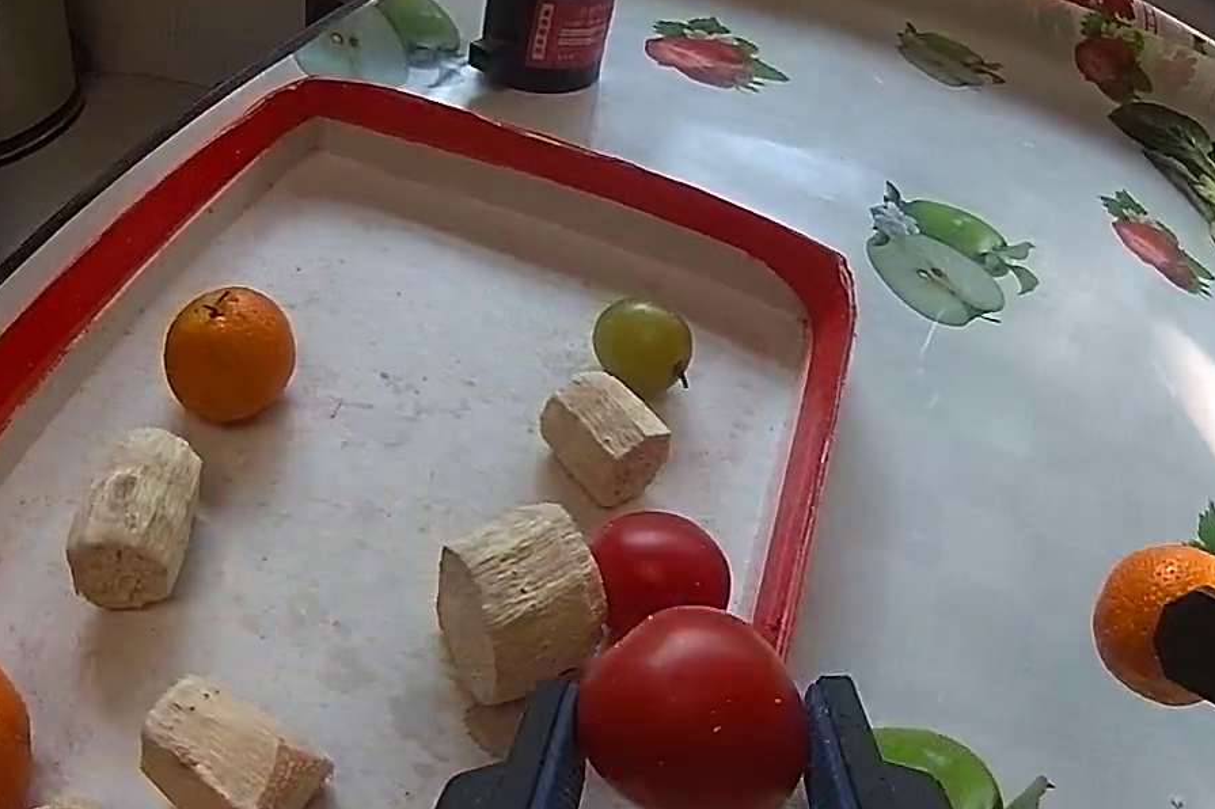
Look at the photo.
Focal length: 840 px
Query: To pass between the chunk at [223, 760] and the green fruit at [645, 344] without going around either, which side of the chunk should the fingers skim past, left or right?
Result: right
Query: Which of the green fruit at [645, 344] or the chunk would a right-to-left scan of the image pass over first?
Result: the green fruit
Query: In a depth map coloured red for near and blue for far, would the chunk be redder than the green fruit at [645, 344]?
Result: yes
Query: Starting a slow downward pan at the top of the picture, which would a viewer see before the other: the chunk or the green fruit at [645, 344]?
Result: the green fruit
